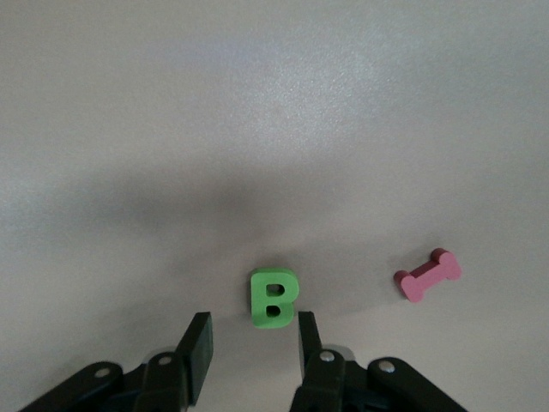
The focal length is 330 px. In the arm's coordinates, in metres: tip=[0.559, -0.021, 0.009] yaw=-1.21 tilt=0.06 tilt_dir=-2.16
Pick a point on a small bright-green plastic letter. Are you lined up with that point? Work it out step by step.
Small bright-green plastic letter: at (275, 287)
Where the gripper would land: (254, 320)
Offset right in the image: about 0.011 m
Offset up in the image: about 0.016 m
Image right, in the arm's axes = (cos(yaw), sin(yaw)) = (cos(-1.21), sin(-1.21)) = (0.353, -0.936)
Image up, in the arm's axes = (-sin(yaw), cos(yaw)) = (0.936, 0.353)
Move = offset right * image right + offset up * image up = 0.011 * (0.353, -0.936) + 0.016 * (0.936, 0.353) = (0.019, -0.005) m
Target = tip + move = (0.559, -0.021) + (0.019, -0.005) = (0.578, -0.026) m
Length of the move = sqrt(0.019^2 + (-0.005)^2) = 0.01965 m
Lined up (within 0.02 m)? 0.01965 < 0.02, so yes
